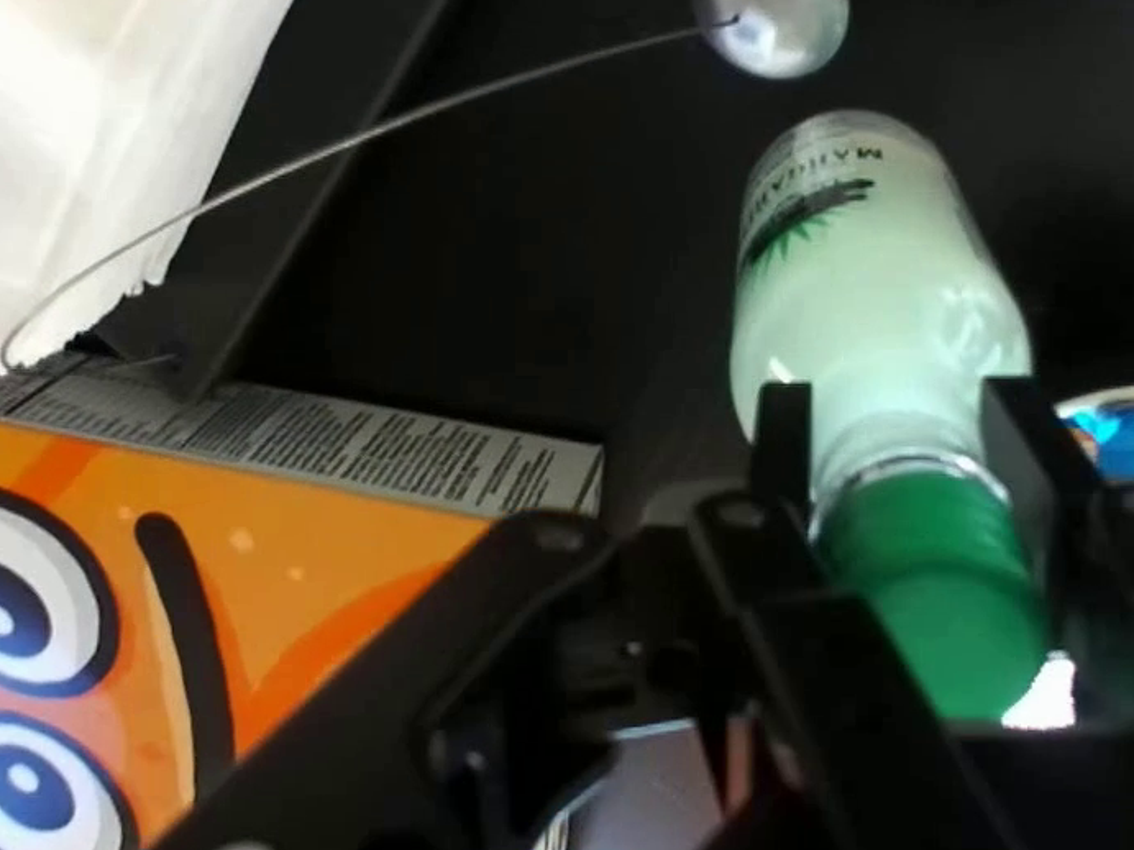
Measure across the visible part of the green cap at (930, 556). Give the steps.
Actual size ≈ 2.8 cm
Edge pixels: (871, 481), (1030, 682)
Apparent size = √((1030 − 871)² + (682 − 481)²) = 256 px
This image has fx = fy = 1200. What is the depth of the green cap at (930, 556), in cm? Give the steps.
Distance = focal length × actual size ÷ apparent size = 1200 × 2.8 ÷ 256 = 13.1 cm
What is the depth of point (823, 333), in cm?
18.2
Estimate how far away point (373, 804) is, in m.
0.09
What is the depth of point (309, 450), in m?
0.33
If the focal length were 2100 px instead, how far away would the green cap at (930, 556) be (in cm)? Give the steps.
Distance = focal length × actual size ÷ apparent size = 2100 × 2.8 ÷ 256 = 23.0 cm
